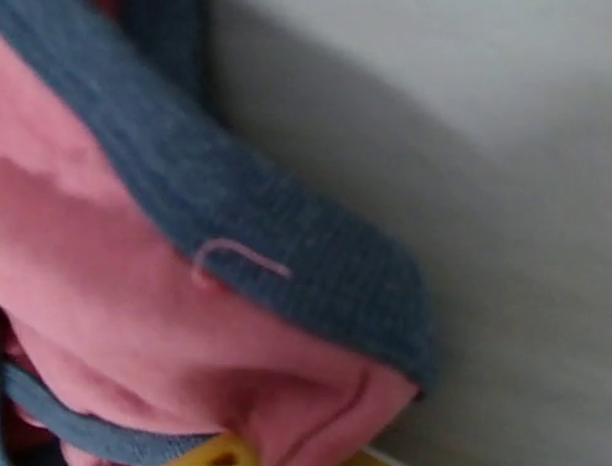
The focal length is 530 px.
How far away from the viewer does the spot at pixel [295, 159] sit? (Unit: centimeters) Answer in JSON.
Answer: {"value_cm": 8.4}
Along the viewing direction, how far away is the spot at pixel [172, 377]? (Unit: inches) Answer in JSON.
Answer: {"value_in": 3.2}
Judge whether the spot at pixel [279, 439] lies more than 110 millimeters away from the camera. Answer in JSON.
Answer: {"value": false}
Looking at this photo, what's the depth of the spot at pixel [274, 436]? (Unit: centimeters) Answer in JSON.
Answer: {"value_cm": 7.4}
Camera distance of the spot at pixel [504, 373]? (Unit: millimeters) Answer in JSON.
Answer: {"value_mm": 71}
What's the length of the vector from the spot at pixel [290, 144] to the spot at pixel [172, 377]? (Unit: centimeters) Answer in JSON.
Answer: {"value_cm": 4.2}
